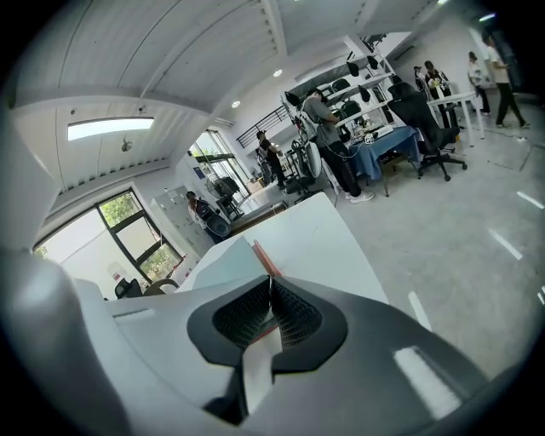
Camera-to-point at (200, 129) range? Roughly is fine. roughly 2.5 m
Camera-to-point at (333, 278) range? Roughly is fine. roughly 0.2 m
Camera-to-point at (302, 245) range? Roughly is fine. roughly 0.3 m
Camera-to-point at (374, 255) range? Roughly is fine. roughly 0.8 m
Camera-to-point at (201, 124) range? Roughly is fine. roughly 2.4 m
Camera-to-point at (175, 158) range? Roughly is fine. roughly 3.0 m
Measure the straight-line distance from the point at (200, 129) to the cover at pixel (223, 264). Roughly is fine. roughly 3.4 m
